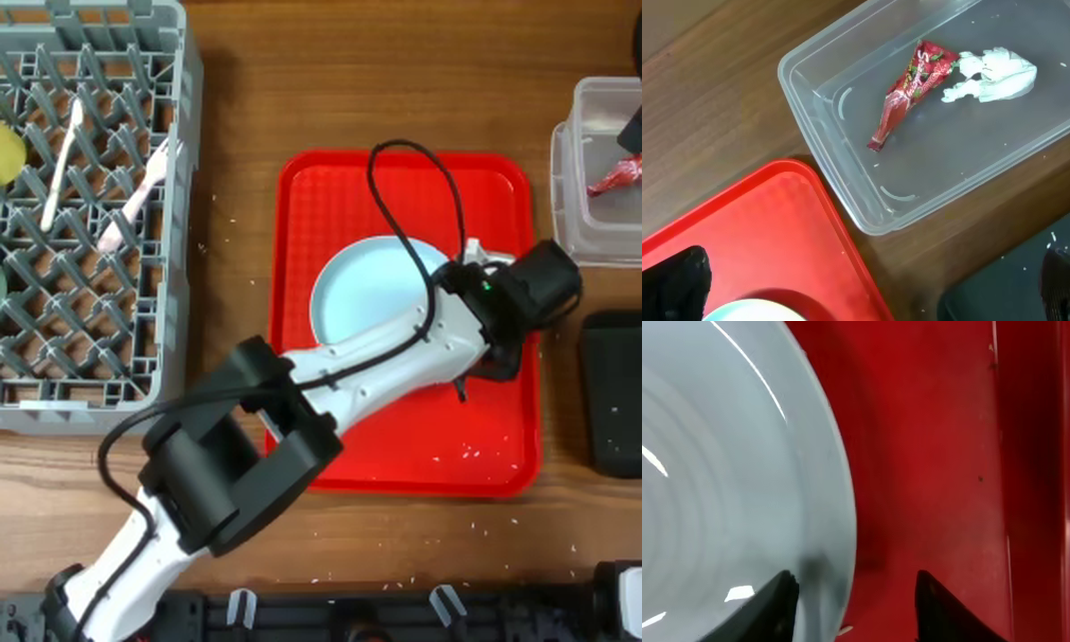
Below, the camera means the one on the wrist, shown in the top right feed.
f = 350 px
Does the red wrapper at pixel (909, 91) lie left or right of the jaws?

Right

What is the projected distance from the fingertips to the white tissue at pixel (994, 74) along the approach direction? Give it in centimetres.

27.7 cm

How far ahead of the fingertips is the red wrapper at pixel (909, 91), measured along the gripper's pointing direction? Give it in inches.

11.4 in

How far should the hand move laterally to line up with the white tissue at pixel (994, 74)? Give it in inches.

Right by 4.8 in

